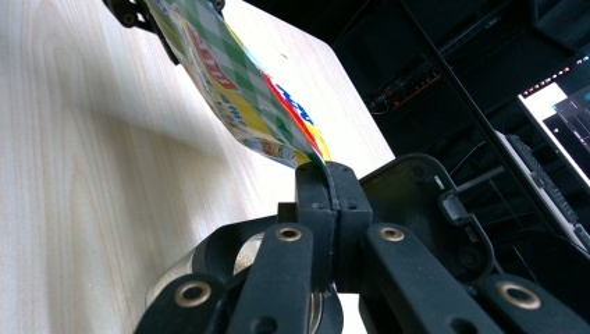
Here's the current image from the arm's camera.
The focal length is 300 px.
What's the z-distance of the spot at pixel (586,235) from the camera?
About 1.23 m
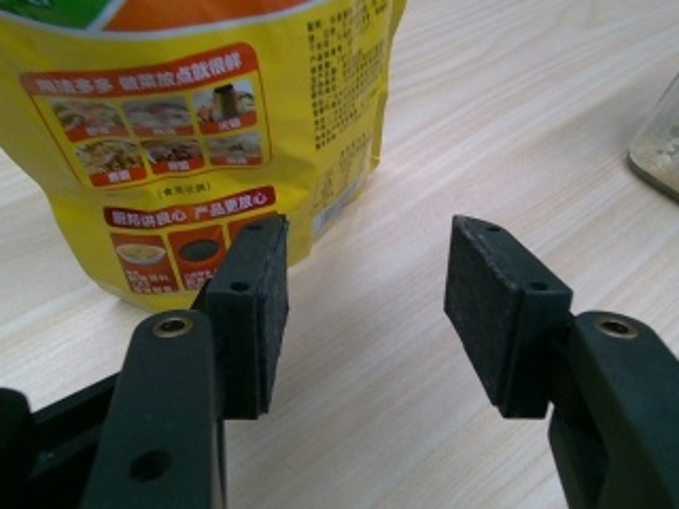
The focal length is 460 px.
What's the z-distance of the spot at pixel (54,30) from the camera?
About 0.09 m
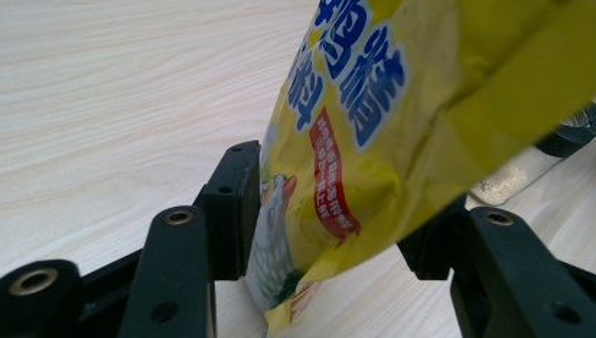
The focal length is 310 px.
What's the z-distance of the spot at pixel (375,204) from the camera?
About 0.06 m
